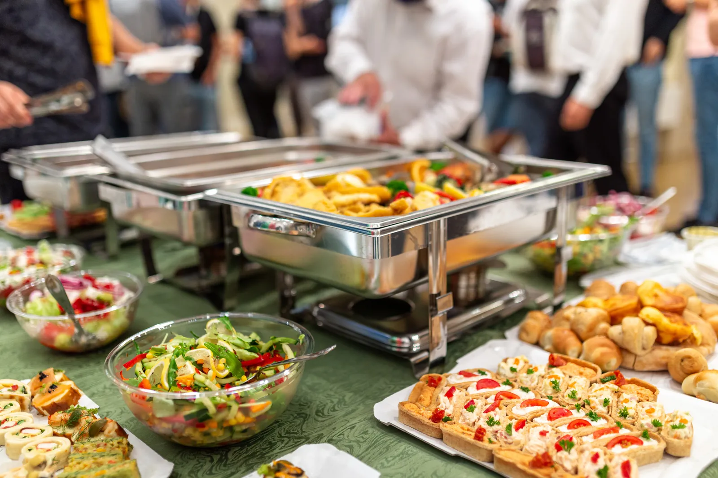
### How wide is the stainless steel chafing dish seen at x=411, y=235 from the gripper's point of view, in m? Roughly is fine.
~0.29m

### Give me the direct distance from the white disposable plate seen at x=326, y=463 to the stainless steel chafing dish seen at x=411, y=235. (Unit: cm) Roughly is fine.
~31cm

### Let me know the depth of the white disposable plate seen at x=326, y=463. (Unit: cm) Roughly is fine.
~96cm

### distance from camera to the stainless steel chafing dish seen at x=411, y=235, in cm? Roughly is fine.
~109cm

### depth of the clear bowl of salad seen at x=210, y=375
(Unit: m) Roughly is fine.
~0.99m

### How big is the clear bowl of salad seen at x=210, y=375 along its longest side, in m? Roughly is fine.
~0.22m

